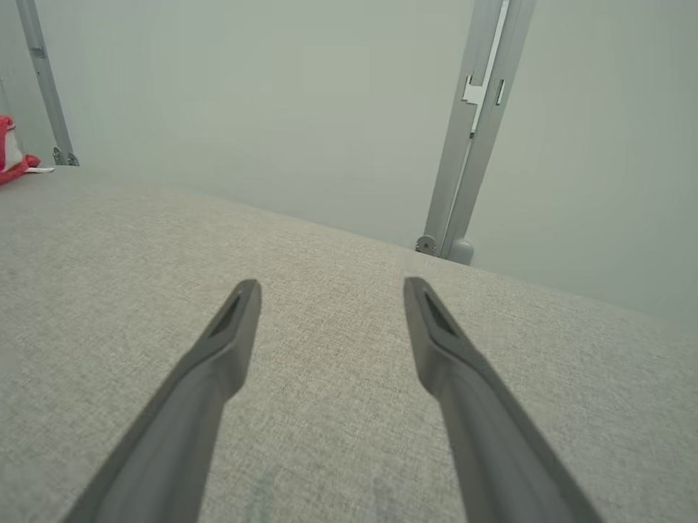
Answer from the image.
[request] I'm wondering how far the surface at (448, 139) is from the surface at (425, 436). Round it.
[reply] 0.46m
[request] Can you see whether the surface at (667, 302) or the surface at (283, 280) is farther from the camera?
[reply] the surface at (667, 302)
[request] At what distance from the camera does the surface at (425, 436) appear? Round it.
[reply] 0.17m
[request] When you look at this picture and think about how far things are from the camera, which would you say is nearer, the surface at (524, 73) or the surface at (448, 139)?
[reply] the surface at (524, 73)
[request] Which object, the surface at (671, 118) or the surface at (224, 272), has more distance to the camera?
[reply] the surface at (671, 118)
